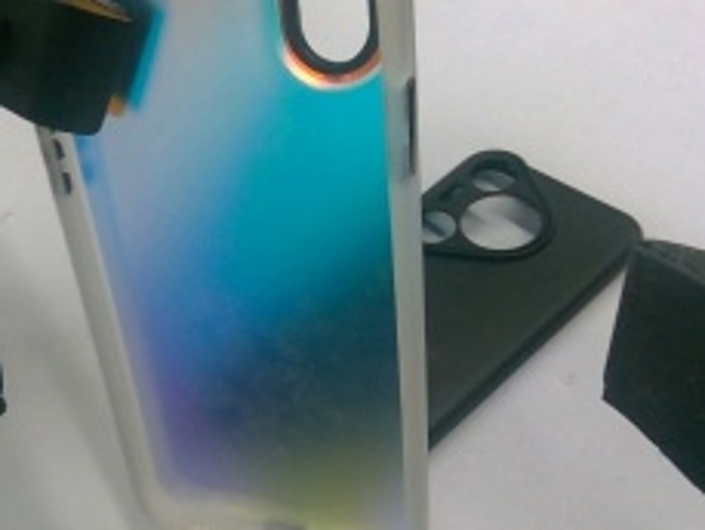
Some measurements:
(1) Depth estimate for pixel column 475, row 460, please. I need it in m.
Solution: approximately 0.214 metres
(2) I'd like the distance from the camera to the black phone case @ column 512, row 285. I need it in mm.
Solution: approximately 245 millimetres
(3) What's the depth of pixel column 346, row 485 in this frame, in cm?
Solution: approximately 15.1 centimetres
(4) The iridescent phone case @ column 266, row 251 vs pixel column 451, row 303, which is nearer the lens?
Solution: the iridescent phone case @ column 266, row 251
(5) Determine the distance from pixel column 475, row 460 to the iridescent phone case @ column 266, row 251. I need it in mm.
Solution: approximately 120 millimetres
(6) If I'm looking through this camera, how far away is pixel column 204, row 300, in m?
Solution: approximately 0.138 metres
